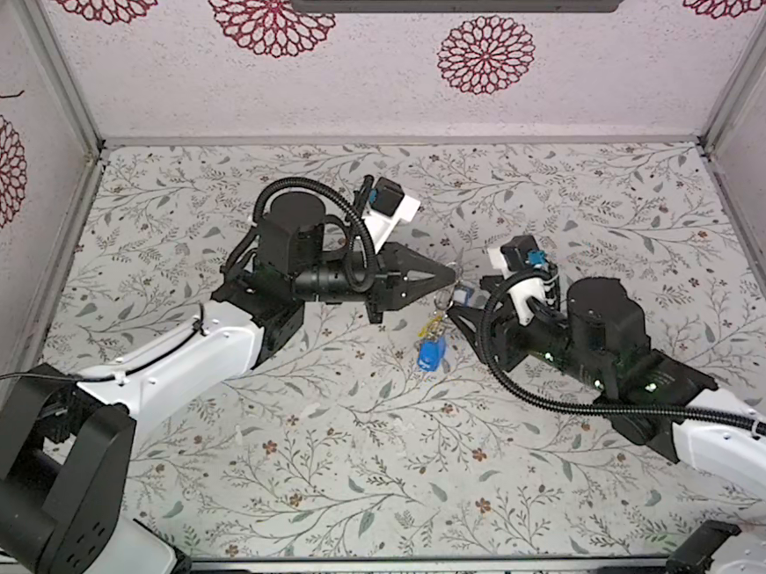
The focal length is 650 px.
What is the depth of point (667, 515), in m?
0.823
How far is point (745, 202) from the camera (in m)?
1.191
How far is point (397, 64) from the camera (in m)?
1.160
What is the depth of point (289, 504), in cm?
83.3
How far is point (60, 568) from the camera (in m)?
0.440
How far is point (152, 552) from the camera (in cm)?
61.7
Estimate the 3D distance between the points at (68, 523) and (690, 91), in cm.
117.8
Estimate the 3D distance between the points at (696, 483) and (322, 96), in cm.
83.7
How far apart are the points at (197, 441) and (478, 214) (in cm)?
57.3
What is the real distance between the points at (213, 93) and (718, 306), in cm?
92.6
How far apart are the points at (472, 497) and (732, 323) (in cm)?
49.1
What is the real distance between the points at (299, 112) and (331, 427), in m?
0.596
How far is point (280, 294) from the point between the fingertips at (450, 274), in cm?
20.1
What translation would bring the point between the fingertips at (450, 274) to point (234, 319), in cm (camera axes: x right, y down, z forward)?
-21.8, 2.7, -13.7
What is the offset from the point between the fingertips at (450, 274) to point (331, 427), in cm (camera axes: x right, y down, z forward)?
-14.5, 22.5, 14.5
